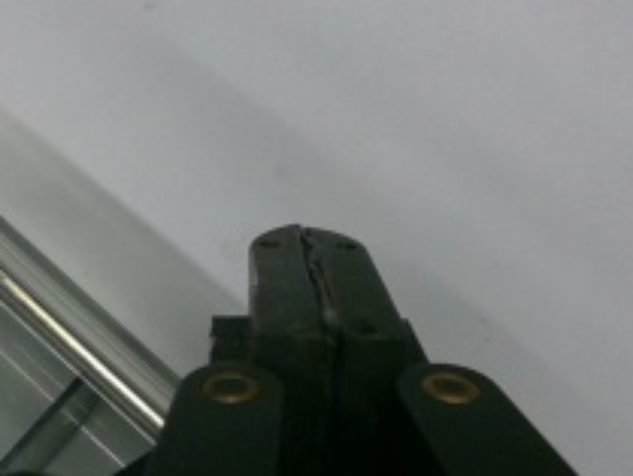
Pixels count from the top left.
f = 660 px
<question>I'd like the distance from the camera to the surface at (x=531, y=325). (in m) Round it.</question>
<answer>About 0.15 m</answer>
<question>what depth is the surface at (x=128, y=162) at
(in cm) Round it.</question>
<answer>About 14 cm</answer>
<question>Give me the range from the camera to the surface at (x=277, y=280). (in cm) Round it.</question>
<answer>About 9 cm</answer>
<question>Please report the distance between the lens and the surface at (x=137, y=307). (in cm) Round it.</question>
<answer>About 13 cm</answer>
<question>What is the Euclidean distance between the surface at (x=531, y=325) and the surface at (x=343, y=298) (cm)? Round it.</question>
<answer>About 7 cm</answer>
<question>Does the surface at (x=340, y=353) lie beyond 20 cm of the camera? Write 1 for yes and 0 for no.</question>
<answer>0</answer>
